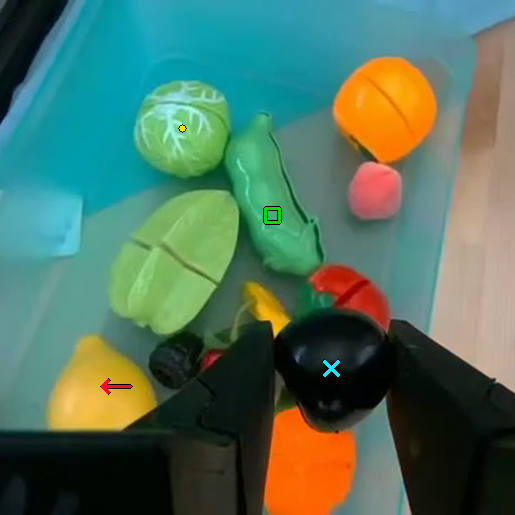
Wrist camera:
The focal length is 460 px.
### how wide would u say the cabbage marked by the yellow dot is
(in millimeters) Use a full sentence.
Edge to edge, the cabbage marked by the yellow dot spans 46 millimetres.

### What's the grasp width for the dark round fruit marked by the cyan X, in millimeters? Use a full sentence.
The dark round fruit marked by the cyan X is roughly 23 millimetres across.

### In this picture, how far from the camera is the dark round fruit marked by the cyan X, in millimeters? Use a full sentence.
The distance from the camera to the dark round fruit marked by the cyan X comes out to 88 millimetres.

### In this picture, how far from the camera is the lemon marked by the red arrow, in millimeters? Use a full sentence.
The range from the camera to the lemon marked by the red arrow is 182 millimetres.

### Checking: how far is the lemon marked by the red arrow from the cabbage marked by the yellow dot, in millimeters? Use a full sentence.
From the lemon marked by the red arrow to the cabbage marked by the yellow dot it is 123 millimetres.

